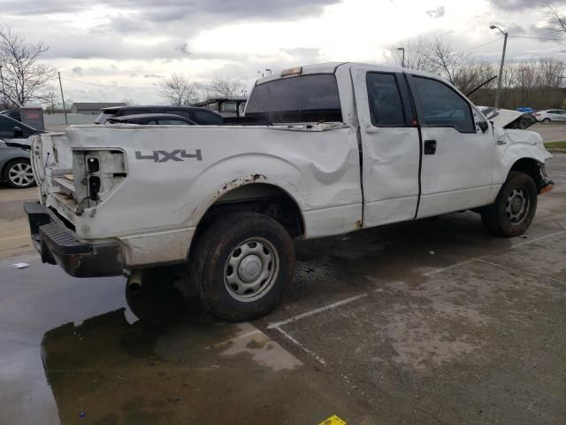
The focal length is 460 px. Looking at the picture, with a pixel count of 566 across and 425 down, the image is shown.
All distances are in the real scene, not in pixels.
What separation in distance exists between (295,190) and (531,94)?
5977 centimetres

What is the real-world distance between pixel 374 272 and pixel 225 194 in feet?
6.67

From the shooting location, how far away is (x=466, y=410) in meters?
2.57

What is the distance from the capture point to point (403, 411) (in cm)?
256

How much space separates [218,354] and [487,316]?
218 cm

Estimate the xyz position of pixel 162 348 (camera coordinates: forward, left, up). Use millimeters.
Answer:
(3293, 868, -976)

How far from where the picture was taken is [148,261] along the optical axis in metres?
3.11

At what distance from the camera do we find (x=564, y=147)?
17859mm

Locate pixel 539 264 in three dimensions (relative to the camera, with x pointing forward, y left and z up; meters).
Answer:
(4.93, -2.76, -0.56)

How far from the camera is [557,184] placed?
10.0 metres

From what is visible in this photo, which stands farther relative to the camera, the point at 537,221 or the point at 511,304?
the point at 537,221

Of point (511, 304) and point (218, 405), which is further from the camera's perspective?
point (511, 304)

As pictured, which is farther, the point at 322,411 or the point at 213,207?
the point at 213,207

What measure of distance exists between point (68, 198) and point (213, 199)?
1237 millimetres

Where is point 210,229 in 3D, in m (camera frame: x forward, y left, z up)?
(3.42, 0.54, -0.13)

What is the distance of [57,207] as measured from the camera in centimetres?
372

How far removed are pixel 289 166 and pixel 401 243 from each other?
2754 millimetres

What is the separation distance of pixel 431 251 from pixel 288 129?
280 centimetres

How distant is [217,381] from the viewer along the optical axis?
288 centimetres

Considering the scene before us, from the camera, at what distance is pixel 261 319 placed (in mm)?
3697

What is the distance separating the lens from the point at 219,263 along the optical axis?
3.35 m

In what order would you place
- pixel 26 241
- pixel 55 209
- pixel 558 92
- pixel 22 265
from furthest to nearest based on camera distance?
pixel 558 92
pixel 26 241
pixel 22 265
pixel 55 209

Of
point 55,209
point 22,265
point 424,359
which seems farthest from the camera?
point 22,265
